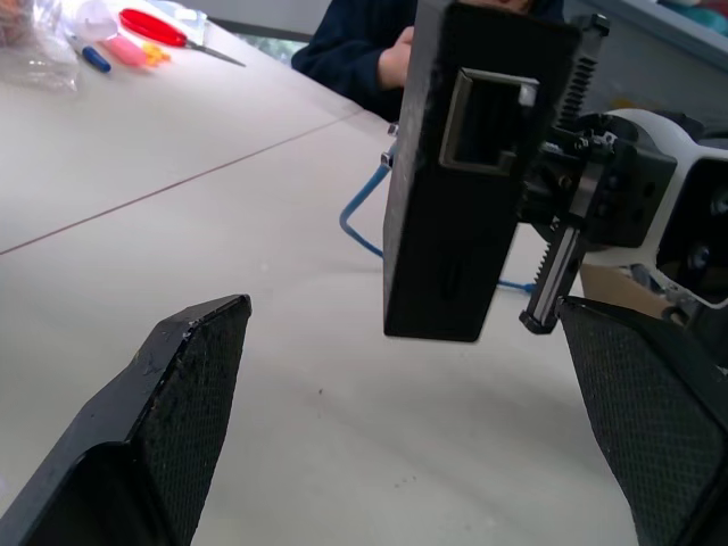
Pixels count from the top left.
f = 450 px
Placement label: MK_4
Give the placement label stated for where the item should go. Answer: The placement label is MK_4.
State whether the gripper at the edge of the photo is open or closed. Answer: Open
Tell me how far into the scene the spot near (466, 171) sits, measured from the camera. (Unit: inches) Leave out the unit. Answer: 4
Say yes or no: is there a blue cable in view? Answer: Yes, there is a blue cable in view.
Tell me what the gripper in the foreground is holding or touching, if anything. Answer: The gripper doesn't appear to be holding or touching anything.
